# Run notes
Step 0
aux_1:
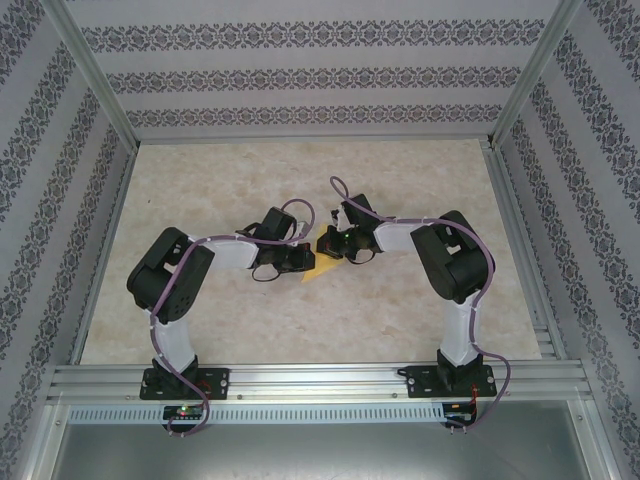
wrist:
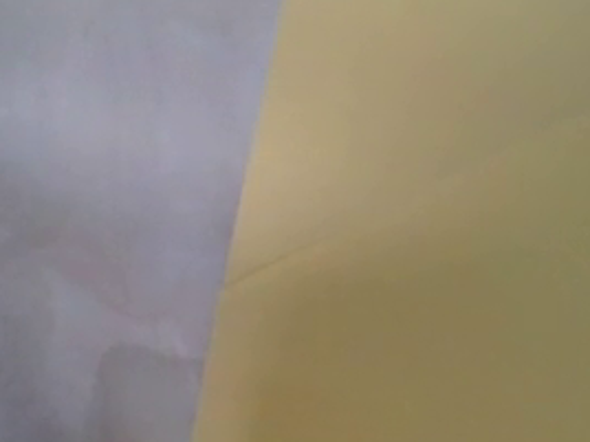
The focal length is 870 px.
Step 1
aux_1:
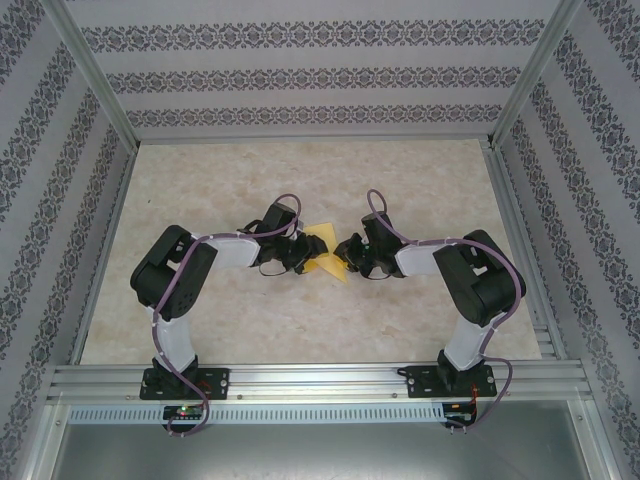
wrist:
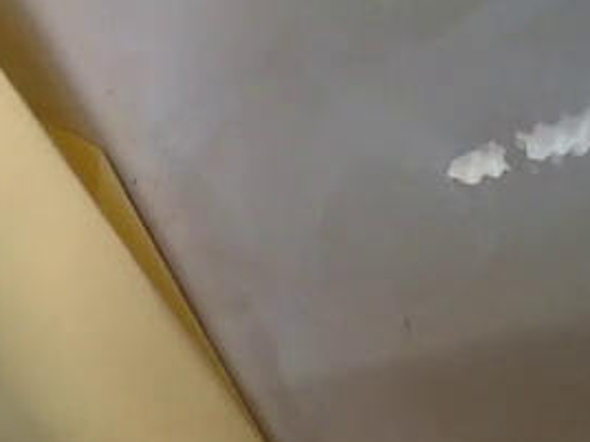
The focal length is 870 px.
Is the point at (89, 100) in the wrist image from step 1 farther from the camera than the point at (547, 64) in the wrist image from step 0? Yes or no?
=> Yes
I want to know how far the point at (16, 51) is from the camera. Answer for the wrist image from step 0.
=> Roughly 10.5 centimetres
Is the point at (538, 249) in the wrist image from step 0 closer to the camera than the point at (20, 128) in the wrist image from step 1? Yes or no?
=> Yes
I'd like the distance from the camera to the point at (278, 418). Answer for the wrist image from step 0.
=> Roughly 8.5 centimetres
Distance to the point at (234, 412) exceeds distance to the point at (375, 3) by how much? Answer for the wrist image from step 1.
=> Roughly 2.7 centimetres
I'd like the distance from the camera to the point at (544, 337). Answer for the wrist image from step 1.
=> Roughly 6.3 centimetres
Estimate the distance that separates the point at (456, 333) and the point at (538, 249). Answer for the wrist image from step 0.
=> Roughly 1.0 centimetres
